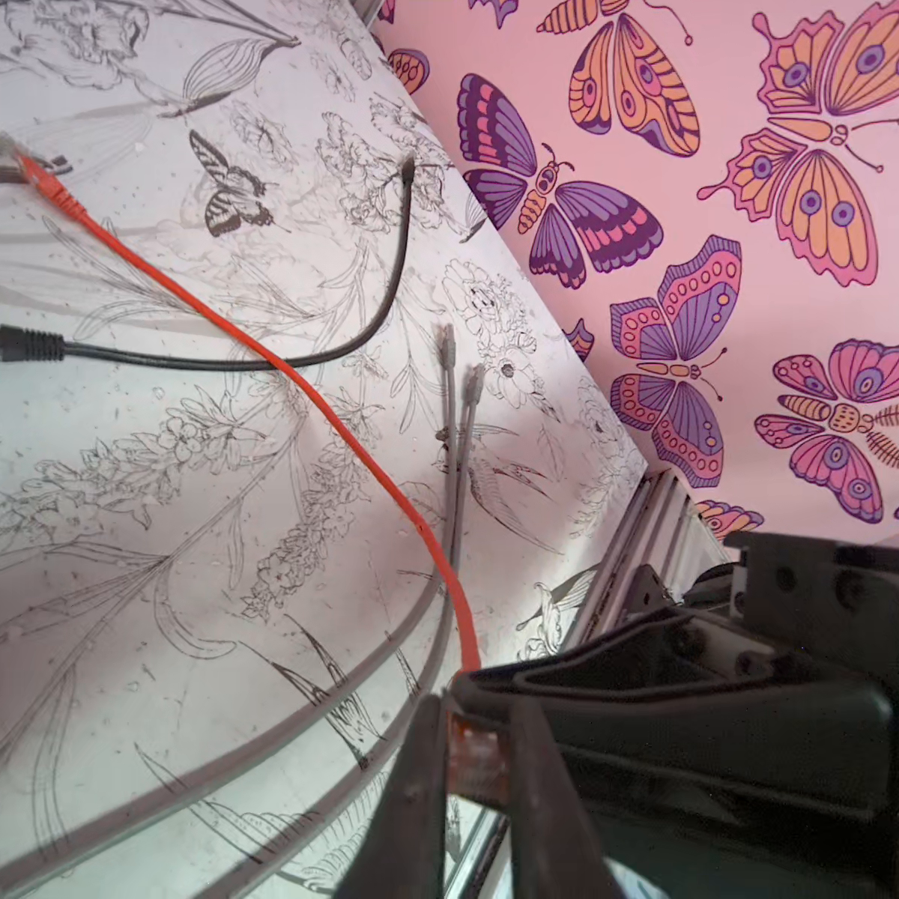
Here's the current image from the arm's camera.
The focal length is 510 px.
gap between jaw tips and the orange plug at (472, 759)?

Approximately 0.006 meters

